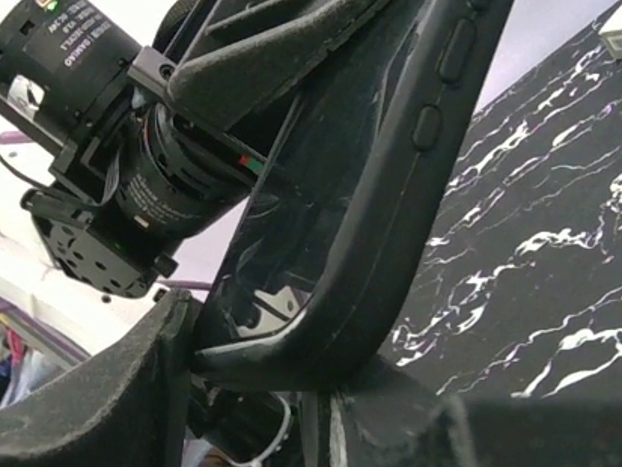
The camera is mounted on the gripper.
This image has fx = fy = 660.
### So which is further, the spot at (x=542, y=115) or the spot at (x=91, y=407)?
The spot at (x=542, y=115)

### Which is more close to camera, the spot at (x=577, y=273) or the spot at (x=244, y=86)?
The spot at (x=244, y=86)

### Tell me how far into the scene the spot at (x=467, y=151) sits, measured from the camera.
65.8 cm

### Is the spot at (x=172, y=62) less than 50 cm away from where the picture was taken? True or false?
True

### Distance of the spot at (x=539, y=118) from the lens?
60.7 cm

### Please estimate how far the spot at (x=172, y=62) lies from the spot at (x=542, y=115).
49.2 cm

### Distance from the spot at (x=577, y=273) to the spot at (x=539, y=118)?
21.6 cm

